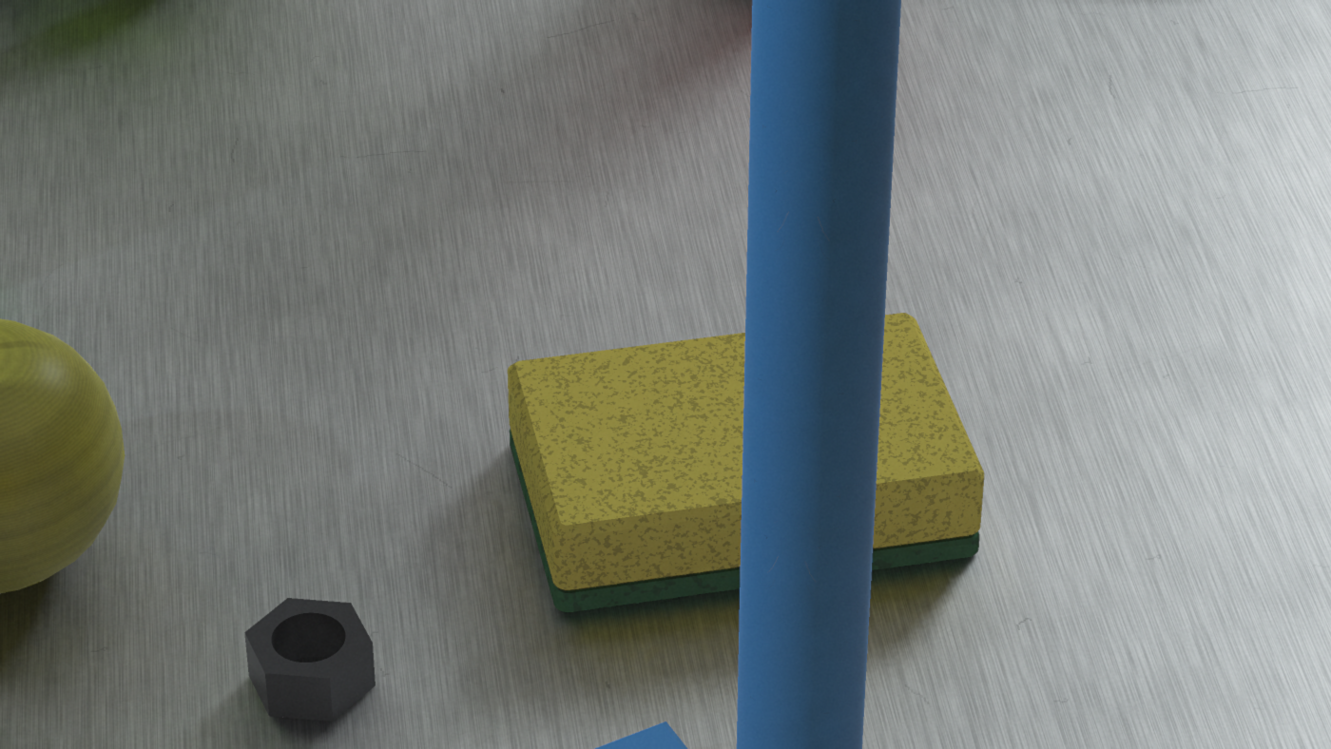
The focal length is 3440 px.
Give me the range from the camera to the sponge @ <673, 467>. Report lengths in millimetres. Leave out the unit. 811
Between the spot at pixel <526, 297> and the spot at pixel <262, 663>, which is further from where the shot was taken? spot at pixel <526, 297>
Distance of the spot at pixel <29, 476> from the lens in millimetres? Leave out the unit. 779
